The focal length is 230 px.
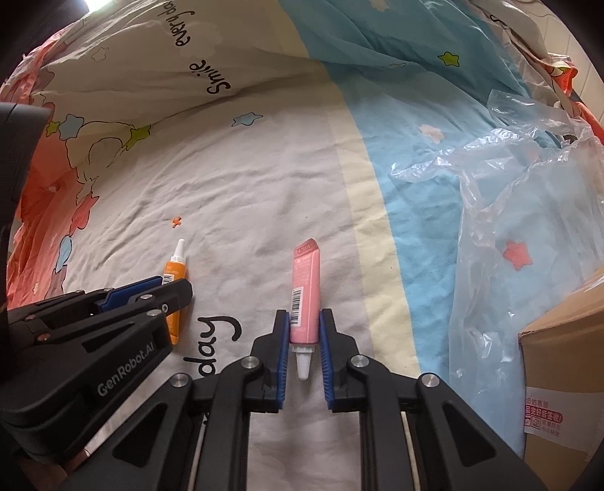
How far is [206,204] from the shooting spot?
7.14 inches

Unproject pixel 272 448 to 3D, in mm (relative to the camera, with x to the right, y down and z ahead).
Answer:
(-19, 117, 106)

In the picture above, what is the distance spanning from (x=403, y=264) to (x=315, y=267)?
6.1 centimetres

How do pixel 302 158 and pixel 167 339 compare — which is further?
pixel 302 158

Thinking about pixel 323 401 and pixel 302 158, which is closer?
pixel 323 401

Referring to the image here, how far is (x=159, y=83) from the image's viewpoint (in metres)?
0.19

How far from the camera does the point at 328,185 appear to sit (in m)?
0.17

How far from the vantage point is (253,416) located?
116mm

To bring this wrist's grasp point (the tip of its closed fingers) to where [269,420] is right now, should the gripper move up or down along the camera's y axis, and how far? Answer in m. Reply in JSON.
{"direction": "down", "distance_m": 0.061}

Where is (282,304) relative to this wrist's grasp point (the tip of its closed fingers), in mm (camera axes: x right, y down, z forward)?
(-13, -8, 12)

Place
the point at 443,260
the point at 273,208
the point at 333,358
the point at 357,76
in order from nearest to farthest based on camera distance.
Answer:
the point at 333,358
the point at 443,260
the point at 273,208
the point at 357,76

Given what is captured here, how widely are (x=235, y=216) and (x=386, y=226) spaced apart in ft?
0.37

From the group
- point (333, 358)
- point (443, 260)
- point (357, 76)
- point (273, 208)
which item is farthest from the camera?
point (357, 76)

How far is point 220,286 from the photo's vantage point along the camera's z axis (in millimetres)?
151

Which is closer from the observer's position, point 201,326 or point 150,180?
point 201,326

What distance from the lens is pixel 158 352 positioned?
0.07 metres

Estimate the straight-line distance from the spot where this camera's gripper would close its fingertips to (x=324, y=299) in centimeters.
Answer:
1.9

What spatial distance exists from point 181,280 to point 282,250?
0.232ft

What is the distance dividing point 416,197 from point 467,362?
0.12 m

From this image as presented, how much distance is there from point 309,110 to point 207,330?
23.2 cm

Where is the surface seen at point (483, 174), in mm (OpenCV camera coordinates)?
(139, -64, 130)

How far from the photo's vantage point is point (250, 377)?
0.229ft

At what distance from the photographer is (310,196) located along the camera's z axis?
0.17 metres

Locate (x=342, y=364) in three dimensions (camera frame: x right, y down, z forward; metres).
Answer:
(0.014, 0.038, 0.075)

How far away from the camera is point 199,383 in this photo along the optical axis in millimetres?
67

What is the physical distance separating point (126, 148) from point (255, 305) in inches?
13.74

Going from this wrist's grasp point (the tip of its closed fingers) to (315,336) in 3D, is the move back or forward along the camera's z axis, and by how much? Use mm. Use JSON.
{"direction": "back", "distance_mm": 20}
